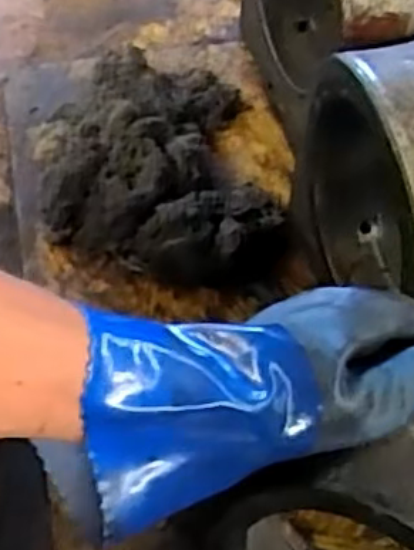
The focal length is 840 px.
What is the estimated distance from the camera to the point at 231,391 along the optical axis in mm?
377

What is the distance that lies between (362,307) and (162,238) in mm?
313

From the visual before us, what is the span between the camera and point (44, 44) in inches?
36.66

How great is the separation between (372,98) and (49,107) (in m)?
0.425

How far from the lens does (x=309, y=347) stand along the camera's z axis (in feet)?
1.309

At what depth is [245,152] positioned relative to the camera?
84.6 centimetres

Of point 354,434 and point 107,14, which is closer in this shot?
point 354,434

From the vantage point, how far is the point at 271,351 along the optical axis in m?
0.399

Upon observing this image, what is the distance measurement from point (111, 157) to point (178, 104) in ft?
0.403

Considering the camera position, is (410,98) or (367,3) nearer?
(410,98)

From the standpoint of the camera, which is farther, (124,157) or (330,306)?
(124,157)

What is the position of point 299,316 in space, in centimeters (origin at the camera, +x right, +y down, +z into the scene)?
(4.7, 2.1, 42.2)

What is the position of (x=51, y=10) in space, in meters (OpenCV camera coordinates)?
(-0.175, -0.299, 0.969)

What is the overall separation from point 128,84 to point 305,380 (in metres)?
0.502

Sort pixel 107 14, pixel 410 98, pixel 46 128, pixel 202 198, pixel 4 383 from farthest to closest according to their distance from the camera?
1. pixel 107 14
2. pixel 46 128
3. pixel 202 198
4. pixel 410 98
5. pixel 4 383

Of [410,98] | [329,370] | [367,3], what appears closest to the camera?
[329,370]

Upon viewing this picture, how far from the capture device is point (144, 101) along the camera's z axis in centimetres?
81.2

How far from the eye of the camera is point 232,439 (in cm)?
38.1

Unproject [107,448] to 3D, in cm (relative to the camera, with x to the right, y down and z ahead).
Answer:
(-4.3, 7.5, 35.9)

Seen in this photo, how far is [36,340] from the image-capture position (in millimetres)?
325

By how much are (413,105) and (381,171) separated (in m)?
0.124

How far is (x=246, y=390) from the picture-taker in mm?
382

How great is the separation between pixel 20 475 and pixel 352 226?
1.089 ft
